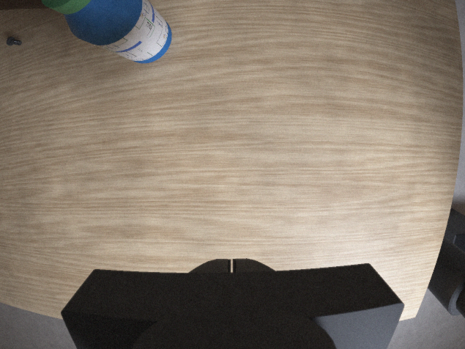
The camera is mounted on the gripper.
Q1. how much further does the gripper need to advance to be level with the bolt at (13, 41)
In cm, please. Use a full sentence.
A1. The gripper's remaining advance to be level with the bolt at (13, 41) is 10.7 cm.

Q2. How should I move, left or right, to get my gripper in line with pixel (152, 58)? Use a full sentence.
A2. Relative to the end effector, pixel (152, 58) falls on the left.

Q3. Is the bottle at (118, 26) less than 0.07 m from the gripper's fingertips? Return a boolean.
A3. false

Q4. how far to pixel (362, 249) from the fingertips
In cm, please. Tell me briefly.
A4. Right now, pixel (362, 249) is 19.2 cm from the gripper tips.

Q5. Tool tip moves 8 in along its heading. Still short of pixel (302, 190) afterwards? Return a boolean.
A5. false

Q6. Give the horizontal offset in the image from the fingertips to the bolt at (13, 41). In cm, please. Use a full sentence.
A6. The sideways correction needed to align the end effector with the bolt at (13, 41) is 25.2 cm to the left.

